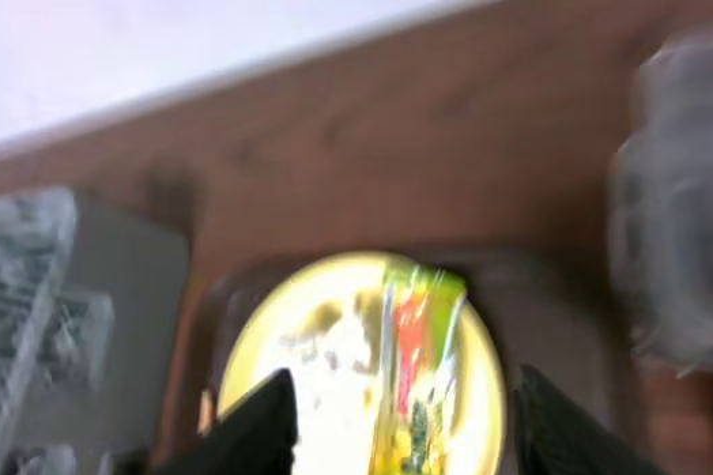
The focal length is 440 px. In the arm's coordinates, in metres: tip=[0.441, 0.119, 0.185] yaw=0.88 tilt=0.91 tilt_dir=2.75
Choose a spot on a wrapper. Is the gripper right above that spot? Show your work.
Wrapper: at (421, 368)
Where the gripper would land: (511, 431)
Error right in the image ≈ -0.047 m
Error up in the image ≈ 0.035 m
Image right, in the arm's axes = (cos(yaw), sin(yaw)) = (cos(0.88), sin(0.88)) = (0.637, 0.771)
Image up, in the arm's axes = (-sin(yaw), cos(yaw)) = (-0.771, 0.637)
Move = error right × image right + error up × image up = -0.047 × (0.637, 0.771) + 0.035 × (-0.771, 0.637) = (-0.057, -0.014) m
New position = tip + move = (0.441, 0.119) + (-0.057, -0.014) = (0.384, 0.105) m
Distance to move = √((-0.057)² + (-0.014)²) = 0.059 m
Lined up (within 0.02 m)? 0.059 ≥ 0.02, so no
